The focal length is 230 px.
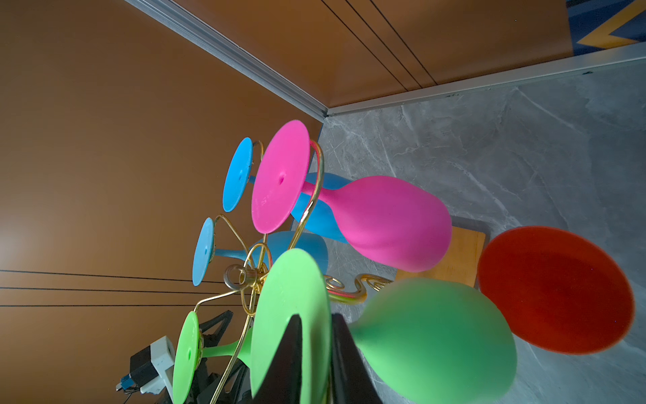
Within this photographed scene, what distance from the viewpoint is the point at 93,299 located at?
565 mm

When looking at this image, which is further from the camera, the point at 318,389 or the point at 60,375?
the point at 60,375

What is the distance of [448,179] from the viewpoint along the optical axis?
0.406m

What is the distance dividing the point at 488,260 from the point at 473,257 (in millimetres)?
152

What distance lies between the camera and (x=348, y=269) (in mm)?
531

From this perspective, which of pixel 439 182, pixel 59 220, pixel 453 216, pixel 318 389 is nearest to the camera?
pixel 318 389

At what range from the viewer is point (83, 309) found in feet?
1.833

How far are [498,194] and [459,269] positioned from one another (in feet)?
0.404

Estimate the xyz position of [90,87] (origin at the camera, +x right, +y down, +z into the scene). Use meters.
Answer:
(-0.501, -0.225, 0.503)

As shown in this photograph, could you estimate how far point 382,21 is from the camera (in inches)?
15.48

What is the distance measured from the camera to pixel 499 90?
14.92 inches

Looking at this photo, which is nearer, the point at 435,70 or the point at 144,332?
the point at 435,70

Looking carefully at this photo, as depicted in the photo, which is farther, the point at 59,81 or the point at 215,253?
the point at 59,81

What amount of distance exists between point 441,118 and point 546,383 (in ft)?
1.282

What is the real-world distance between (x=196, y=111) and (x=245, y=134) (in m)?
0.140

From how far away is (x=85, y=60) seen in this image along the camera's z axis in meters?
0.493

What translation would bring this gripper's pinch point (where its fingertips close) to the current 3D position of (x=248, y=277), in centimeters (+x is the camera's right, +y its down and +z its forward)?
(-5.6, 1.4, 9.7)

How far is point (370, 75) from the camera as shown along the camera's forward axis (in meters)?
0.551

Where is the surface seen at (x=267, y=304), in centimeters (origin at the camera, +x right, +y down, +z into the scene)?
(-2.7, 5.7, 12.7)

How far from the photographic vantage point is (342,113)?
0.700 metres

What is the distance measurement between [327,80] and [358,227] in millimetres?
565

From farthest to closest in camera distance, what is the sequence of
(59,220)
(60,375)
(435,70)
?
(60,375) > (59,220) > (435,70)

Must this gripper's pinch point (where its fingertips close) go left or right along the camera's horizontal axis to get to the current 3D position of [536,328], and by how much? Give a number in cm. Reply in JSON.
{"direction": "right", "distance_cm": 16.8}

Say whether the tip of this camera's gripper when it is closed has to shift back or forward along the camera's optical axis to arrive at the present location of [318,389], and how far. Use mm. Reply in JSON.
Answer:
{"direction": "back", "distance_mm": 22}

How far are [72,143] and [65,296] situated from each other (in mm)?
338

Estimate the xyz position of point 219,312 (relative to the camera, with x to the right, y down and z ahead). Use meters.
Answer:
(-0.317, 0.361, 0.749)

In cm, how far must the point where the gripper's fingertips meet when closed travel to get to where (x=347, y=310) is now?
45.7
